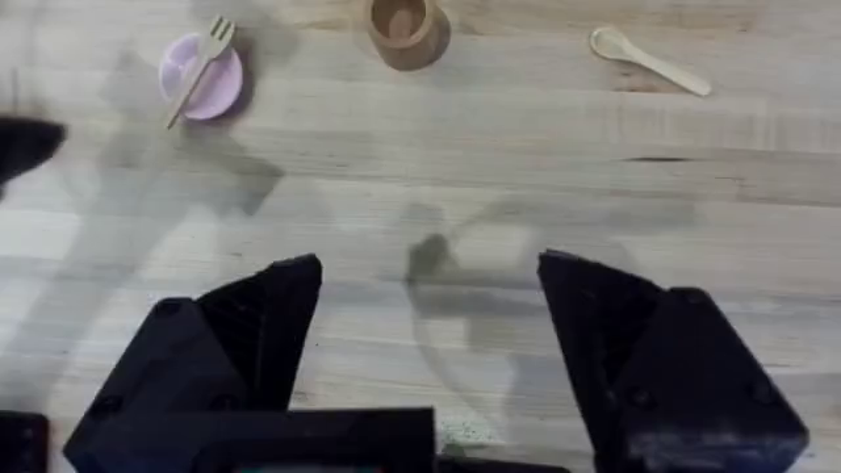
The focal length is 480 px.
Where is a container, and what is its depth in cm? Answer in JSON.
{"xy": [404, 29], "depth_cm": 41.0}
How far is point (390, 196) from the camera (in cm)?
43.6
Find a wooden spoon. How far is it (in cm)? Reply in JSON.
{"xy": [649, 62], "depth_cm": 41.3}
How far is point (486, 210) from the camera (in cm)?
43.0
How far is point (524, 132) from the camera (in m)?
0.427
